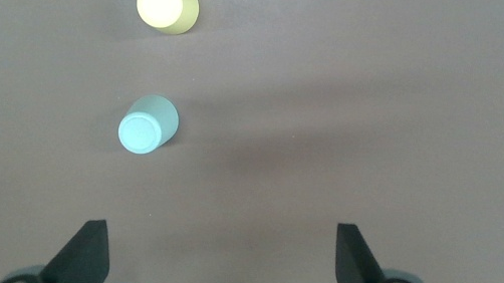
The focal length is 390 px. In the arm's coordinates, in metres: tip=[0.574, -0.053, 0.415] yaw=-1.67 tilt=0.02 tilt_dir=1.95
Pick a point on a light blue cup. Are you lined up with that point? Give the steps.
Light blue cup: at (150, 123)
Spot straight below the gripper: (246, 96)
Gap right in the image ≈ -0.122 m
Gap up in the image ≈ -0.022 m
Image right, in the arm's axes = (cos(yaw), sin(yaw)) = (cos(-1.67), sin(-1.67)) = (-0.099, -0.995)
Image up, in the arm's axes = (-sin(yaw), cos(yaw)) = (0.995, -0.099)
Move = gap right × image right + gap up × image up = -0.122 × (-0.099, -0.995) + (-0.022) × (0.995, -0.099) = (-0.010, 0.124) m
Goal = tip + move = (0.574, -0.053) + (-0.010, 0.124) = (0.564, 0.071) m
Length of the move = √((-0.010)² + 0.124²) = 0.124 m
Lined up (within 0.02 m)? 0.124 ≥ 0.02, so no
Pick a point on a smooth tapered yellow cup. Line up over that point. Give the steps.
Smooth tapered yellow cup: at (167, 4)
Spot straight below the gripper: (246, 96)
Gap right in the image ≈ -0.093 m
Gap up in the image ≈ 0.127 m
Image right, in the arm's axes = (cos(yaw), sin(yaw)) = (cos(-1.67), sin(-1.67)) = (-0.099, -0.995)
Image up, in the arm's axes = (-sin(yaw), cos(yaw)) = (0.995, -0.099)
Move = gap right × image right + gap up × image up = -0.093 × (-0.099, -0.995) + 0.127 × (0.995, -0.099) = (0.136, 0.080) m
Goal = tip + move = (0.574, -0.053) + (0.136, 0.080) = (0.710, 0.027) m
Length of the move = √(0.136² + 0.080²) = 0.158 m
Lined up before the move (within 0.02 m)? 0.158 ≥ 0.02, so no
